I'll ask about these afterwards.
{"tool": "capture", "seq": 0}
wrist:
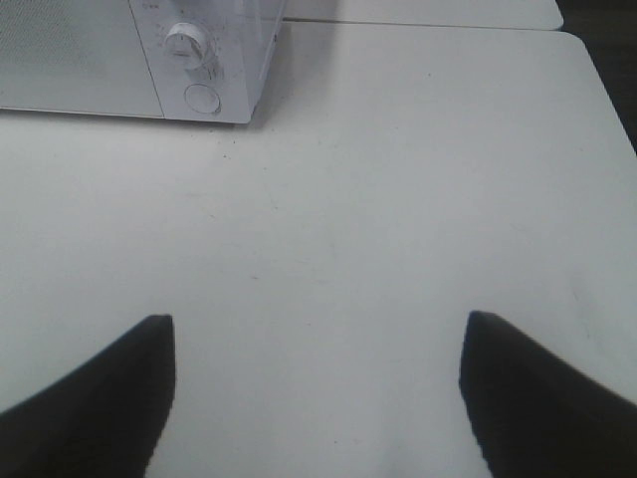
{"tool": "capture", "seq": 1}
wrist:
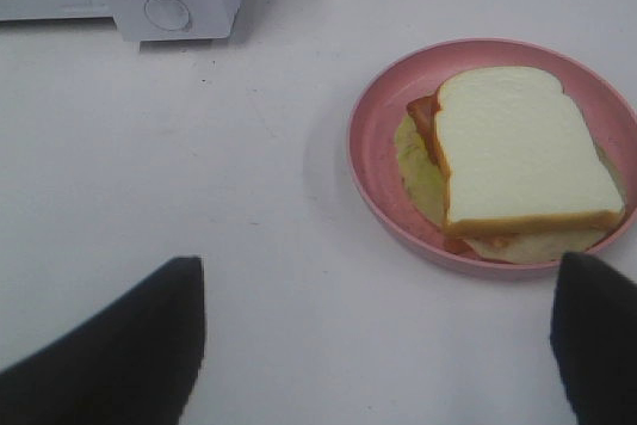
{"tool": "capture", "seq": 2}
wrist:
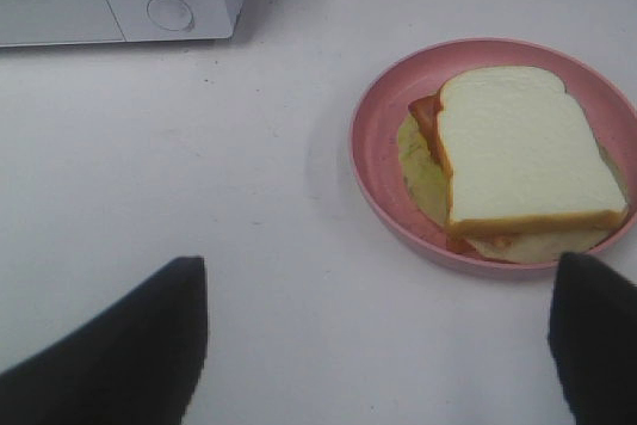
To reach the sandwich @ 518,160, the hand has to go right.
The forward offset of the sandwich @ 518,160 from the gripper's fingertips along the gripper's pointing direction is 0.25 meters.
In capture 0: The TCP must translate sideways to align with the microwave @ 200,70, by 0.10 meters to the left.
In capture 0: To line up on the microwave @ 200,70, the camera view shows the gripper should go up.
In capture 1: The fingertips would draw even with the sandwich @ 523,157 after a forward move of 0.25 meters.
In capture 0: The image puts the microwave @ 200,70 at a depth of 0.48 meters.
